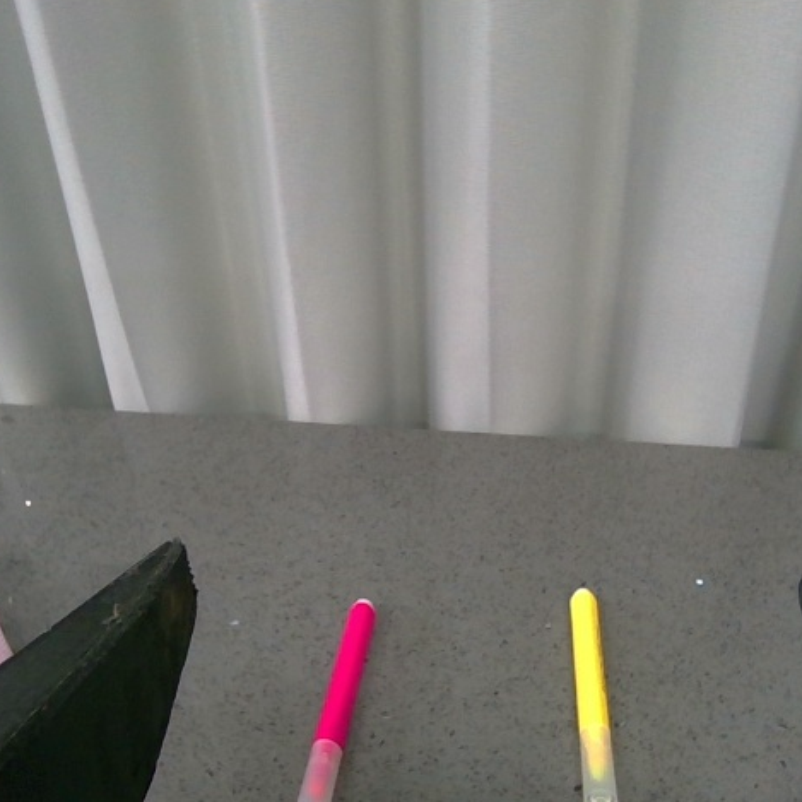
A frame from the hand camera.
Question: Compute the left/right, up/down and forward/back components of the move to the pink pen near column 341, row 683, in the hand frame.
a) left: 2.4 in, then up: 11.1 in, then forward: 8.7 in b) left: 2.4 in, then down: 11.1 in, then forward: 8.7 in c) right: 2.4 in, then down: 11.1 in, then forward: 8.7 in d) right: 2.4 in, then up: 11.1 in, then forward: 8.7 in
Answer: b

